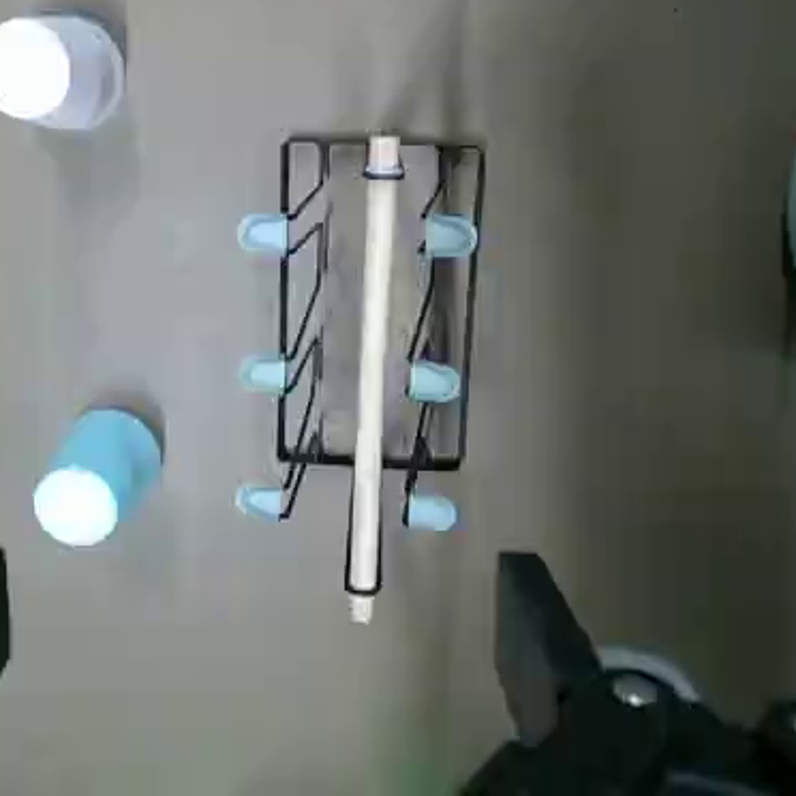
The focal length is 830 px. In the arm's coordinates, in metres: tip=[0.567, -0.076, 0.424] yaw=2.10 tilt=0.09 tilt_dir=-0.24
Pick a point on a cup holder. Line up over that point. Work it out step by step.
Cup holder: pixel (373, 326)
Spot straight below the gripper: (337, 250)
Offset right in the image ≈ 0.023 m
Offset up in the image ≈ -0.012 m
Image right, in the arm's axes = (cos(yaw), sin(yaw)) = (cos(2.10), sin(2.10)) = (-0.505, 0.863)
Image up, in the arm's axes = (-sin(yaw), cos(yaw)) = (-0.863, -0.505)
Move = offset right × image right + offset up × image up = 0.023 × (-0.505, 0.863) + (-0.012) × (-0.863, -0.505) = (-0.001, 0.026) m
Target = tip + move = (0.567, -0.076) + (-0.001, 0.026) = (0.566, -0.050) m
Length of the move = √((-0.001)² + 0.026²) = 0.026 m
Lined up already (within 0.02 m)? 0.026 ≥ 0.02, so no
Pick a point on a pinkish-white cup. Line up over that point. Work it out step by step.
Pinkish-white cup: pixel (52, 71)
Spot straight below the gripper: (337, 250)
Offset right in the image ≈ -0.165 m
Offset up in the image ≈ 0.116 m
Image right, in the arm's axes = (cos(yaw), sin(yaw)) = (cos(2.10), sin(2.10)) = (-0.505, 0.863)
Image up, in the arm's axes = (-sin(yaw), cos(yaw)) = (-0.863, -0.505)
Move = offset right × image right + offset up × image up = -0.165 × (-0.505, 0.863) + 0.116 × (-0.863, -0.505) = (-0.017, -0.201) m
Target = tip + move = (0.567, -0.076) + (-0.017, -0.201) = (0.550, -0.277) m
Length of the move = √((-0.017)² + (-0.201)²) = 0.202 m
Lined up already (within 0.02 m)? 0.202 ≥ 0.02, so no
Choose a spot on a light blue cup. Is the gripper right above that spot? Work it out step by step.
Light blue cup: pixel (101, 476)
Spot straight below the gripper: (337, 250)
Offset right in the image ≈ -0.148 m
Offset up in the image ≈ -0.134 m
Image right, in the arm's axes = (cos(yaw), sin(yaw)) = (cos(2.10), sin(2.10)) = (-0.505, 0.863)
Image up, in the arm's axes = (-sin(yaw), cos(yaw)) = (-0.863, -0.505)
Move = offset right × image right + offset up × image up = -0.148 × (-0.505, 0.863) + (-0.134) × (-0.863, -0.505) = (0.190, -0.060) m
Target = tip + move = (0.567, -0.076) + (0.190, -0.060) = (0.757, -0.136) m
Length of the move = √(0.190² + (-0.060)²) = 0.199 m
Lined up (within 0.02 m)? 0.199 ≥ 0.02, so no
